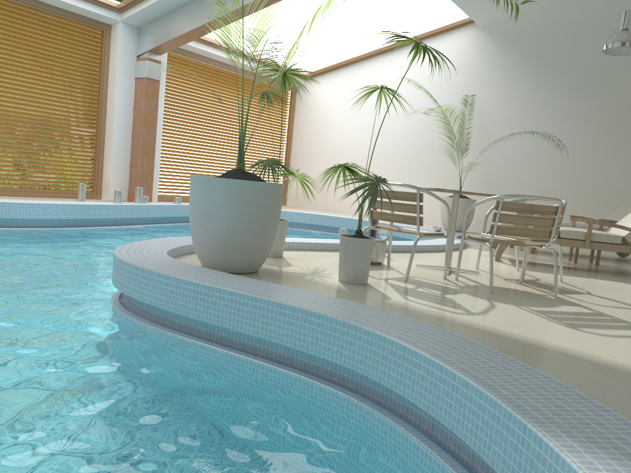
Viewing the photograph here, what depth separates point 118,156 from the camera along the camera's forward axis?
9.54 metres

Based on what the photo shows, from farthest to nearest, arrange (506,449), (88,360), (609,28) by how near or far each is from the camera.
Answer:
(609,28) > (88,360) > (506,449)

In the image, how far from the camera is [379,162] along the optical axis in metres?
12.5

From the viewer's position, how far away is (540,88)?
10.5 meters

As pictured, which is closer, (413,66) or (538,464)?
(538,464)

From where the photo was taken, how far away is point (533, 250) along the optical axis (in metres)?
7.38

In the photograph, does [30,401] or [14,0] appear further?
[14,0]

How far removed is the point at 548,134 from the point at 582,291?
6.82 meters

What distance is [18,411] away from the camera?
1.99m

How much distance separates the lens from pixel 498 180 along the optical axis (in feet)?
36.1

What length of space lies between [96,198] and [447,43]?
769cm

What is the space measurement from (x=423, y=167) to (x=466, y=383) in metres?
10.4

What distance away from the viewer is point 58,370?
2418mm

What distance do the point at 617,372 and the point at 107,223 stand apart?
282 inches

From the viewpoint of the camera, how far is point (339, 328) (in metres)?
2.46

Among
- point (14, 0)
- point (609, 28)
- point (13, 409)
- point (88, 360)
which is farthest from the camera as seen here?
point (609, 28)

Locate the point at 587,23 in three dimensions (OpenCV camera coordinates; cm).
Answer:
(499, -391, 1001)

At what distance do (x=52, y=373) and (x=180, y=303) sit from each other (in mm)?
806

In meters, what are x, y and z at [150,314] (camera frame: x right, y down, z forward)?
(-1.02, 0.48, 3.37)

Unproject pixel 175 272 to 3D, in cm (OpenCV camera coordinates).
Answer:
(-81, 21, 317)

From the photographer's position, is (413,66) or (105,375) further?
(413,66)

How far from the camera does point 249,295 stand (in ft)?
9.14

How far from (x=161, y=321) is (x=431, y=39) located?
33.6 feet
